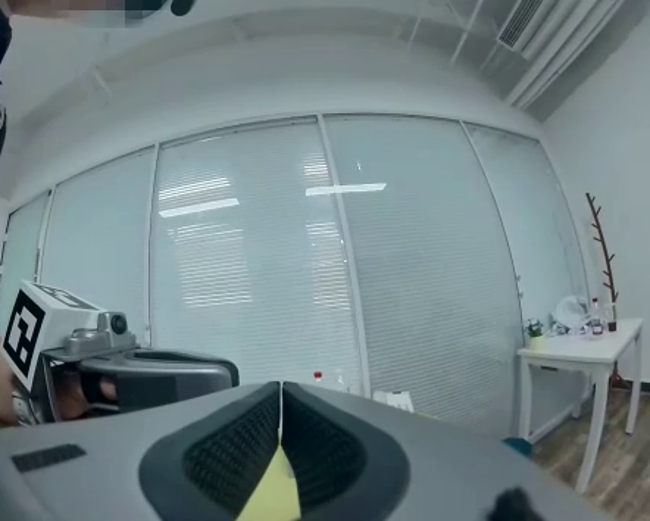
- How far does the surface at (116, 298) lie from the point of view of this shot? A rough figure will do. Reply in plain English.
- The estimated depth of the surface at (116, 298) from the camera is 0.90 m.
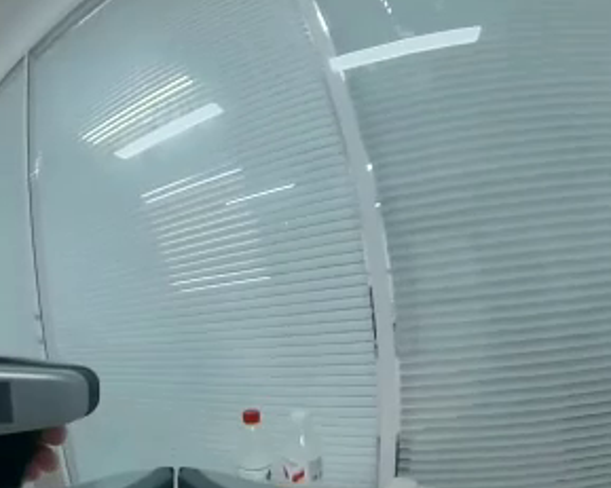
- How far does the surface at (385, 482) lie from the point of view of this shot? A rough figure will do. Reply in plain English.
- The estimated depth of the surface at (385, 482) from the camera is 0.59 m.
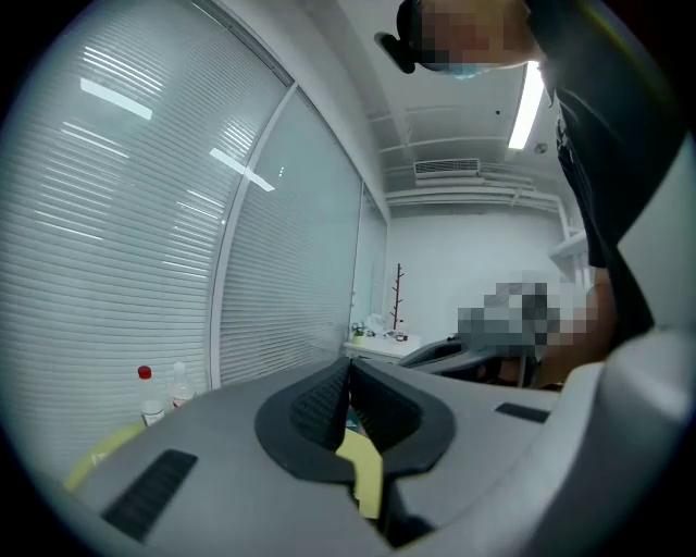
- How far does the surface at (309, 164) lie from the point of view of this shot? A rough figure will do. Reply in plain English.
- The estimated depth of the surface at (309, 164) from the camera is 0.85 m.
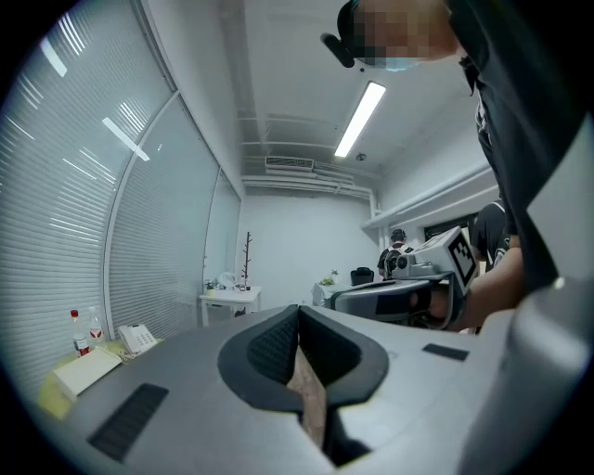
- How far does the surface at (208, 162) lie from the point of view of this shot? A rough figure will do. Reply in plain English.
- The estimated depth of the surface at (208, 162) from the camera is 1.32 m.
